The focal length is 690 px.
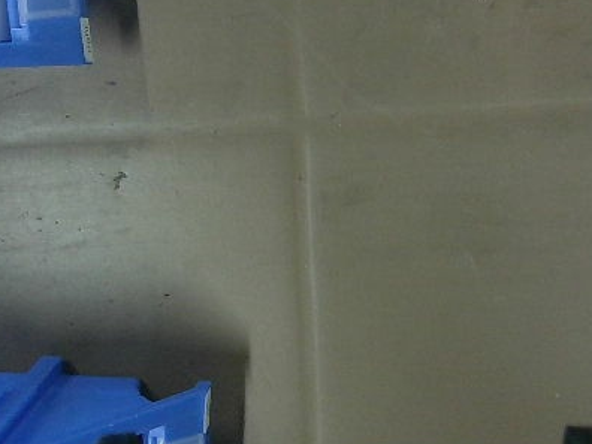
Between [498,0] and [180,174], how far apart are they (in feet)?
0.745

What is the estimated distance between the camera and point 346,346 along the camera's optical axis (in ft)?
1.536

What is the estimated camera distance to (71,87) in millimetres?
433

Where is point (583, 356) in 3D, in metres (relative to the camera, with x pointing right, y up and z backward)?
(0.194, -0.091, -0.470)

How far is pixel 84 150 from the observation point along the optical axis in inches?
17.37

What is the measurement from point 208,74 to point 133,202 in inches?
3.79

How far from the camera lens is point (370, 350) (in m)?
0.469

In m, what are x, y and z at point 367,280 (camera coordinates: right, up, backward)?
(0.047, -0.038, -0.459)

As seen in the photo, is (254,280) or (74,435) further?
(254,280)

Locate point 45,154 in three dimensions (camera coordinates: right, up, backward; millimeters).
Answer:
(-160, 43, -442)

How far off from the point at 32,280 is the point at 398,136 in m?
0.258

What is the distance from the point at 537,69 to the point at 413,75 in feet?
0.255

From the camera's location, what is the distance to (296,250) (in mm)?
455

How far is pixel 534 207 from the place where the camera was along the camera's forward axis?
448 mm

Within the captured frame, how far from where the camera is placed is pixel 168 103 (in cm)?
43.5

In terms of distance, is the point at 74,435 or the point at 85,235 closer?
the point at 74,435

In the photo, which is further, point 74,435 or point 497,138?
point 497,138

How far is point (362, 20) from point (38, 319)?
0.288m

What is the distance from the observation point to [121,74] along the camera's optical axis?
1.414 ft

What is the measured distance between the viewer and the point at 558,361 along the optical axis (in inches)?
18.51

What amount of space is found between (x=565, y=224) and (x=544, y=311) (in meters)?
0.060
